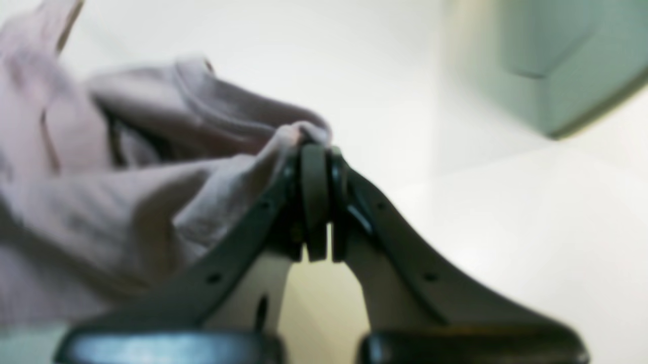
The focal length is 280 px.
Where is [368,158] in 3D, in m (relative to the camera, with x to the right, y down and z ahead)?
(0.047, -0.026, 0.303)

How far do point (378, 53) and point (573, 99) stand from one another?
0.244 m

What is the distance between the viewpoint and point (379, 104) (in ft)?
1.090

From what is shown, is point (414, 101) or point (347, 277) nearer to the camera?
point (347, 277)

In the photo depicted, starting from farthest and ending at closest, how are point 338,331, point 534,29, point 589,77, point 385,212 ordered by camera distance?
1. point 534,29
2. point 589,77
3. point 338,331
4. point 385,212

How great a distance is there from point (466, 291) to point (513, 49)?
18.83 inches

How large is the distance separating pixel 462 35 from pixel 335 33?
0.189 metres

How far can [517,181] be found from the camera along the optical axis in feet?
1.040

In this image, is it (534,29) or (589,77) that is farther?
(534,29)

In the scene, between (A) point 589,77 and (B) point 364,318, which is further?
(A) point 589,77

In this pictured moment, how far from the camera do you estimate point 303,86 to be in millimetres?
328

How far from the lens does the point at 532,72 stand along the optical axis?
0.389 meters

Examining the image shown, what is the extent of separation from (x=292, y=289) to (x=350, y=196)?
182mm

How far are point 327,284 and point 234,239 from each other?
0.198 meters

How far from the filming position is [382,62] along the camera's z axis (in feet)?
1.176

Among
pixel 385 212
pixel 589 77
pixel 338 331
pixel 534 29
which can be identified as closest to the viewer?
pixel 385 212

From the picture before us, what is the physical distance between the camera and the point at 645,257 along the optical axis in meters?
0.304

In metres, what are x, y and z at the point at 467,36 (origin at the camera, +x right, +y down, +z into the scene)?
(0.206, -0.212, 0.399)

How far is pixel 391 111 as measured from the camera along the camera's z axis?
0.331 metres

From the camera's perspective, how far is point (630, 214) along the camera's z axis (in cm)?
32.3

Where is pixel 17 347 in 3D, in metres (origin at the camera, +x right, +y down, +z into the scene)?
(-0.211, 0.114, 0.185)

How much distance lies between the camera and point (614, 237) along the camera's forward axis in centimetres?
30.8

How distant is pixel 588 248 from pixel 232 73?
1.447 ft
